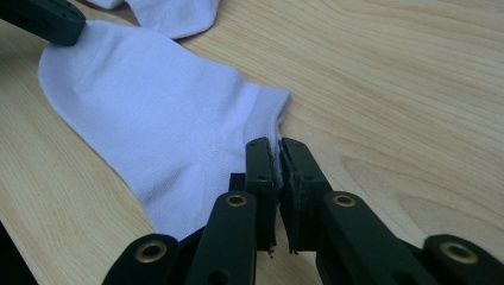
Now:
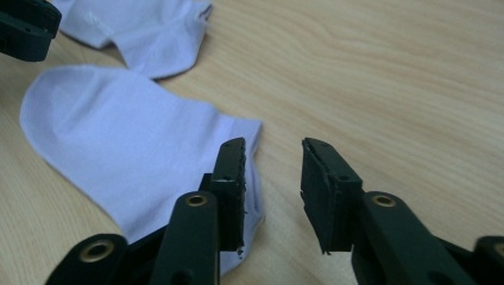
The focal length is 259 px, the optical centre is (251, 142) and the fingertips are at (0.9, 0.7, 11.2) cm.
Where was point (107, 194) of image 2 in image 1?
[123, 159]
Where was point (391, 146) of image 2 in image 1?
[435, 109]
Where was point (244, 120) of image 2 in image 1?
[271, 89]
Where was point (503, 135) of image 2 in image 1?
out of view
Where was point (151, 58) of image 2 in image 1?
[167, 17]
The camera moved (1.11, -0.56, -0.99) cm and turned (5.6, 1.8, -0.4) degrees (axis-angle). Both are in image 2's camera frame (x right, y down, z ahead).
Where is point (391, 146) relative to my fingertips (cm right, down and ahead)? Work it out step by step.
Same point in image 1: (435, 109)
Lens distortion: small
With the camera's turn undone = (435, 109) rotated by (-5.6, -1.8, 0.4) degrees = (422, 136)
Shift in x = 422 - 391 = 31 px
Pixels from centre = 422 - 251 = 171 px
Depth = (focal length · move right - pixels from centre · move ahead) / shift = (259 · 1.11 - 171 · (-0.99)) / 31 = (287.49 - (-169.29)) / 31 = 456.78 / 31 = 14.7 cm
Right of the camera = (x - centre x) · depth / focal length = (391 - 251) · 14.7 / 259 = 7.9 cm
Down from the camera = (y - centre y) · depth / focal length = (146 - 142) · 14.7 / 259 = 0.2 cm
Offset = (right, down, depth) - fingertips = (7.9, 0.2, 14.7) - (0.9, 0.7, 11.2) = (7.0, -0.5, 3.5) cm
Between the fingers? no
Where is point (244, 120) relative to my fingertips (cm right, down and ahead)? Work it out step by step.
Same point in image 1: (271, 89)
Lens distortion: small
With the camera's turn undone = (271, 89) rotated by (-5.6, -1.8, 0.4) degrees = (263, 115)
Shift in x = 263 - 244 = 19 px
Pixels from centre = 263 - 251 = 12 px
Depth = (focal length · move right - pixels from centre · move ahead) / shift = (259 · 1.11 - 12 · (-0.99)) / 19 = (287.49 - (-11.88)) / 19 = 299.37 / 19 = 15.8 cm
Right of the camera = (x - centre x) · depth / focal length = (244 - 251) · 15.8 / 259 = -0.4 cm
Down from the camera = (y - centre y) · depth / focal length = (120 - 142) · 15.8 / 259 = -1.3 cm
Offset = (right, down, depth) - fingertips = (-0.4, -1.3, 15.8) - (0.9, 0.7, 11.2) = (-1.3, -2.0, 4.6) cm
Between the fingers? no
